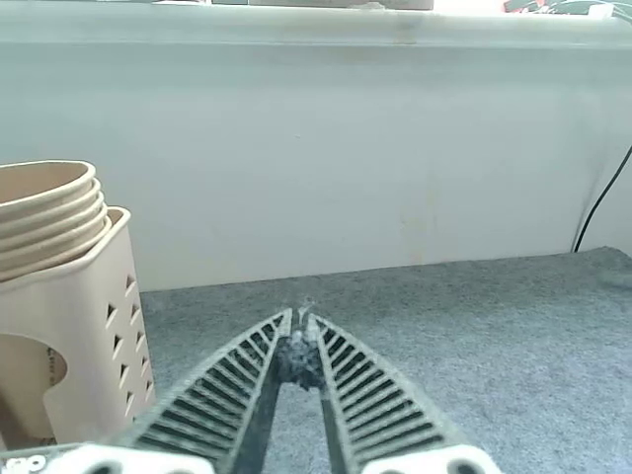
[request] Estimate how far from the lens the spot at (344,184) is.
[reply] 47.0 cm.
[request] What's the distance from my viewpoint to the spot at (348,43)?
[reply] 40.5 cm.
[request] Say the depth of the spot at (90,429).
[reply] 19.5 cm.
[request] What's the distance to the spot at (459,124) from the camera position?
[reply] Approximately 46.7 cm.
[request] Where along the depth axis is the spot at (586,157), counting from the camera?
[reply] Looks like 51.3 cm.
